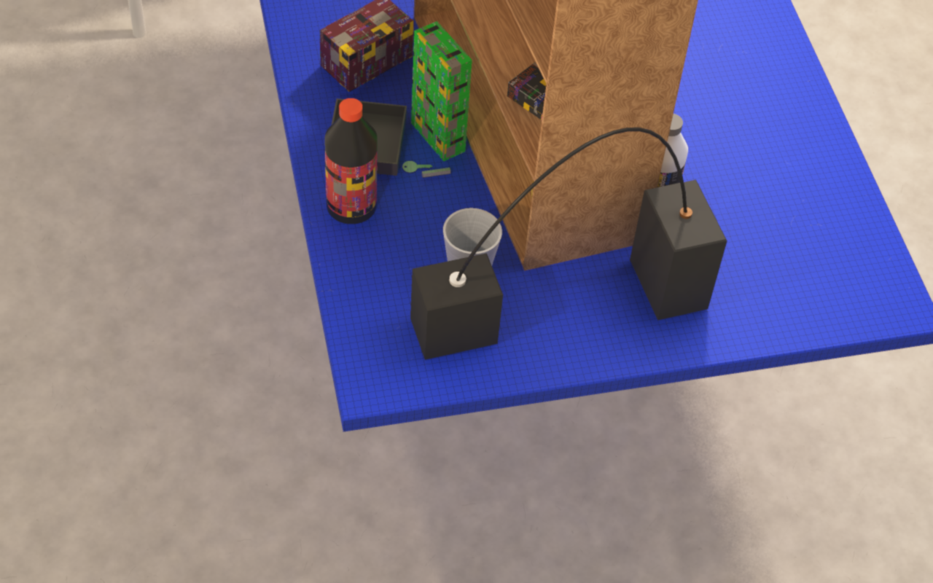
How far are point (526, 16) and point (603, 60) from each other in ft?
0.426

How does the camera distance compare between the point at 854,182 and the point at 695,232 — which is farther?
the point at 854,182

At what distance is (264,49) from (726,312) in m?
1.675

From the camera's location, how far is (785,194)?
2346 millimetres

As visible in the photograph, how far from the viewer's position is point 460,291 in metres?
2.073

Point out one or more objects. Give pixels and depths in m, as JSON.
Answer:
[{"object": "bottle", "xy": [350, 165], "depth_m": 2.176}]

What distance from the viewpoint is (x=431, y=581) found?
9.285 feet

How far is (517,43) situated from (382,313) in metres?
0.415

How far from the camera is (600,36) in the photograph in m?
1.916

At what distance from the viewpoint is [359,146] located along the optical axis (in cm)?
216.0

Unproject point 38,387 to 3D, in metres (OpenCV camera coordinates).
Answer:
(-0.786, 0.176, 3.027)

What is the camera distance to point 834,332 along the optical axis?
2.203 m

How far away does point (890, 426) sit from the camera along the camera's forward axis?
10.076ft

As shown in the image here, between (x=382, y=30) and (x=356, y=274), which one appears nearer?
(x=356, y=274)

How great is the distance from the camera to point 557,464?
298.4 centimetres

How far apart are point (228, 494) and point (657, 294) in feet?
3.468

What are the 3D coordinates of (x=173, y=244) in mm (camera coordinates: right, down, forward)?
(-578, -93, 3245)

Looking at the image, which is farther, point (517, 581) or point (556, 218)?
point (517, 581)
